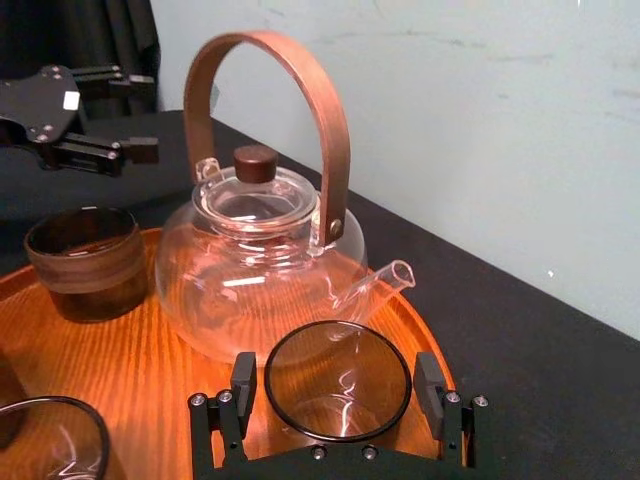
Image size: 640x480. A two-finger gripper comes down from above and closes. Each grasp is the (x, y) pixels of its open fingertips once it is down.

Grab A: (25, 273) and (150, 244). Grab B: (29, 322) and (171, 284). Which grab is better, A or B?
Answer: A

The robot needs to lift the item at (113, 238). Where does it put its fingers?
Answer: [[19, 283], [158, 247]]

